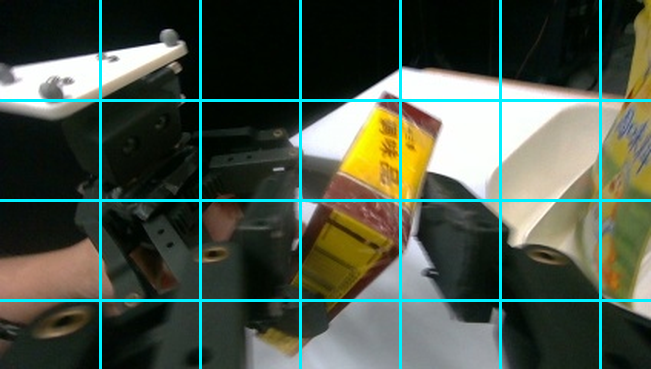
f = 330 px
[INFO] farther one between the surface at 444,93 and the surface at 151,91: The surface at 444,93.
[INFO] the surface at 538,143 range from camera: 26.6 cm.
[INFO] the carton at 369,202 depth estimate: 8.0 cm.
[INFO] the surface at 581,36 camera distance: 147.8 cm.
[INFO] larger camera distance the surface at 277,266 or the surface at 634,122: The surface at 634,122.
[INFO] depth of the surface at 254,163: 16.7 cm.
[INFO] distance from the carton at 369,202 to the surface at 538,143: 24.9 cm.
